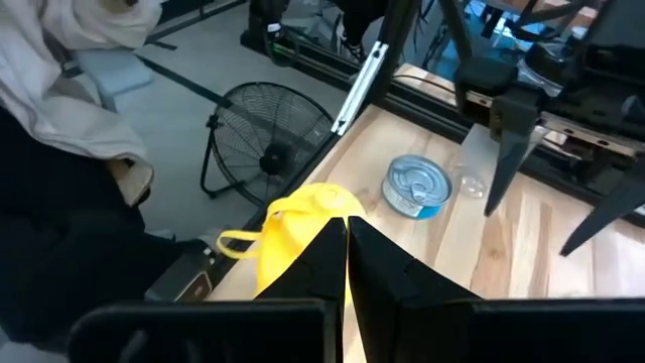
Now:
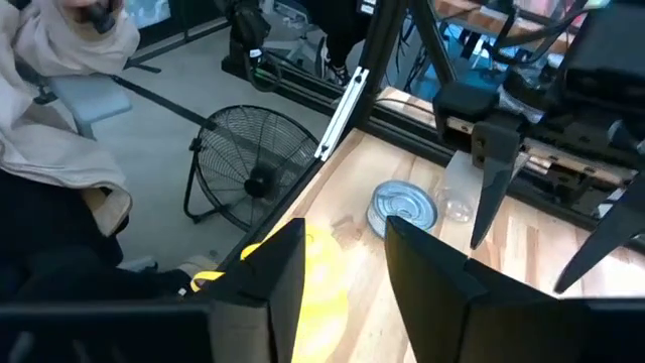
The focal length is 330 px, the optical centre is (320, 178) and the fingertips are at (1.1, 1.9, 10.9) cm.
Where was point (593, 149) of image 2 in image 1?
[607, 123]
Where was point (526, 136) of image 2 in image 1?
[543, 110]
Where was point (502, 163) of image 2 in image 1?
[519, 136]
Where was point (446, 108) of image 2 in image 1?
[466, 82]
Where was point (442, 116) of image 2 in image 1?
[462, 90]
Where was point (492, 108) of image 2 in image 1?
[511, 83]
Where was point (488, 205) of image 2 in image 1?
[503, 175]
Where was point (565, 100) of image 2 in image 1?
[584, 75]
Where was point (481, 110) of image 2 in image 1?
[500, 84]
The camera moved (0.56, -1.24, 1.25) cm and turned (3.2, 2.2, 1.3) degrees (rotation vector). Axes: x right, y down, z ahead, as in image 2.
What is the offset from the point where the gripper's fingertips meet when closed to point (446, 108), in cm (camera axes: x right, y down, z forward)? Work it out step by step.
In image 1: (466, 82)
Lens distortion: small
Corrected for the turn = (466, 82) rotated by (-3.2, -2.2, -1.3) degrees = (447, 100)
Shift in y = 100 - 108 = -8 px, too small to triangulate
Depth by eye ≈ 22.9 cm
Right of the camera = (x - centre x) * depth / focal length = (446 - 320) * 22.9 / 330 = 8.7 cm
Down from the camera = (y - centre y) * depth / focal length = (108 - 178) * 22.9 / 330 = -4.9 cm
Offset = (right, down, depth) - fingertips = (8.7, -4.9, 22.9) - (1.1, 1.9, 10.9) = (7.6, -6.8, 12.0) cm
Between the fingers? no
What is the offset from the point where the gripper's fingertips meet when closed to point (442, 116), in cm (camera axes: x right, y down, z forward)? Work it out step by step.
In image 1: (462, 90)
Lens distortion: small, but there's too little parallax to triangulate reliably
Depth by eye ≈ 24.0 cm
Right of the camera = (x - centre x) * depth / focal length = (442 - 320) * 24.0 / 330 = 8.9 cm
Down from the camera = (y - centre y) * depth / focal length = (116 - 178) * 24.0 / 330 = -4.5 cm
Offset = (right, down, depth) - fingertips = (8.9, -4.5, 24.0) - (1.1, 1.9, 10.9) = (7.8, -6.4, 13.1) cm
Between the fingers? no
